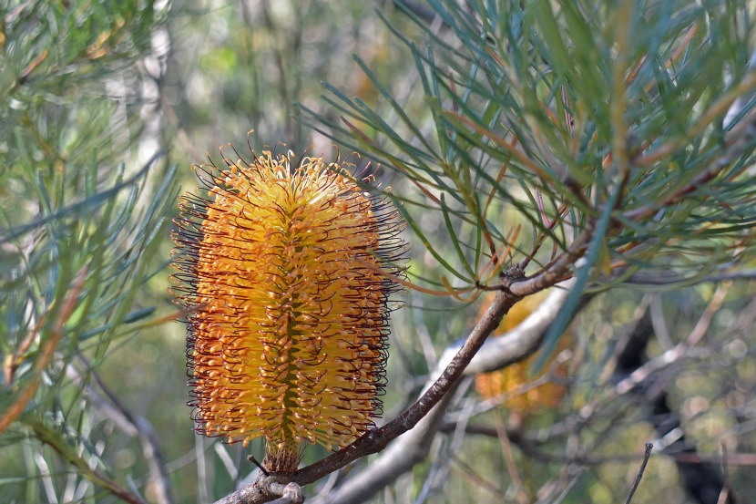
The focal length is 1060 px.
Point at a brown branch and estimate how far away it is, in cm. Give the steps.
Location: (404, 418)
Edges: (216, 503), (522, 276)
Apparent size = √((522 − 216)² + (503 − 276)²) = 381 px
Actual size ≈ 17.5 cm
Distance from the camera = focal length × actual size ÷ apparent size = 1060 × 17.5 ÷ 381 = 48.7 cm
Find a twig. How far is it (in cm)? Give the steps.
Location: (639, 472)
Edges: (628, 503), (651, 443)
Apparent size = √((651 − 628)² + (503 − 443)²) = 64 px
Actual size ≈ 3.0 cm
Distance from the camera = focal length × actual size ÷ apparent size = 1060 × 3.0 ÷ 64 = 49.7 cm
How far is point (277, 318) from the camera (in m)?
0.50
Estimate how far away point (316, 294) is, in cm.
50.0
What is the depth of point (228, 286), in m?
0.51
